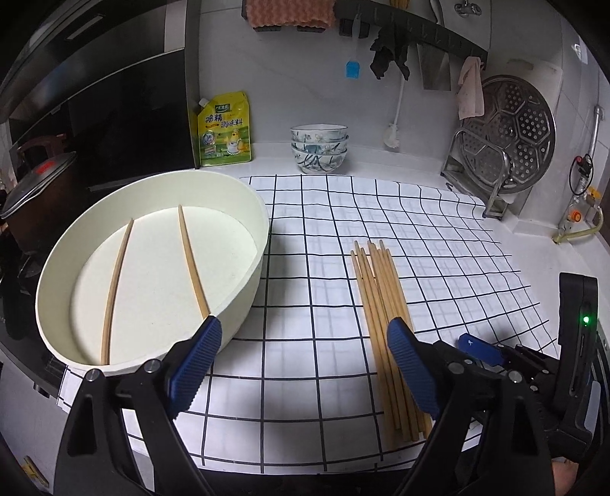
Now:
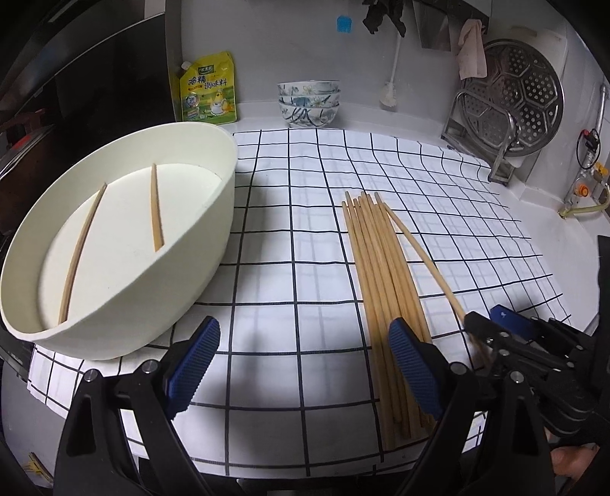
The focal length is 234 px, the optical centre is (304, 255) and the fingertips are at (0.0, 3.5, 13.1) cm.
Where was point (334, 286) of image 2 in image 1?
[344, 325]
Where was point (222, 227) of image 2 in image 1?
[257, 280]
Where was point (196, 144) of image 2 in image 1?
[222, 193]
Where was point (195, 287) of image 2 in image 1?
[236, 328]
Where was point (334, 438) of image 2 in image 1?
[345, 442]
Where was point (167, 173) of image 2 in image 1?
[194, 217]
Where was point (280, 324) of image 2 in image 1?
[302, 356]
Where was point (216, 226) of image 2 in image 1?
[255, 281]
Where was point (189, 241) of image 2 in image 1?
[237, 299]
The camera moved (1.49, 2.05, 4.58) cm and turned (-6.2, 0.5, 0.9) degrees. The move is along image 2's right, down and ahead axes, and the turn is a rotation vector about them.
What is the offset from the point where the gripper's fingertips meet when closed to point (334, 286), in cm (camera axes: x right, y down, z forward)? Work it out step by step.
In image 1: (344, 325)
Lens distortion: too large to triangulate
Estimated depth ≈ 18.7 cm
Right of the camera = (x − centre x) × depth ÷ focal length = (334 − 304) × 18.7 ÷ 234 = 2.4 cm
Down from the camera = (y − centre y) × depth ÷ focal length = (286 − 255) × 18.7 ÷ 234 = 2.5 cm
Offset = (right, down, depth) − fingertips = (2.4, 2.5, 18.7) − (0.0, 3.5, 13.1) = (2.4, -1.0, 5.6) cm
Is that point where the fingertips would close? no
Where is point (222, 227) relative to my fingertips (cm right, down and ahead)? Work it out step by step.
In image 1: (257, 280)
Lens distortion: too large to triangulate
Estimated depth ≈ 15.7 cm
Right of the camera ≈ -5.8 cm
Down from the camera ≈ -2.0 cm
Offset = (right, down, depth) − fingertips = (-5.8, -2.0, 15.7) − (0.0, 3.5, 13.1) = (-5.8, -5.5, 2.6) cm
Is that point where the fingertips would close? no
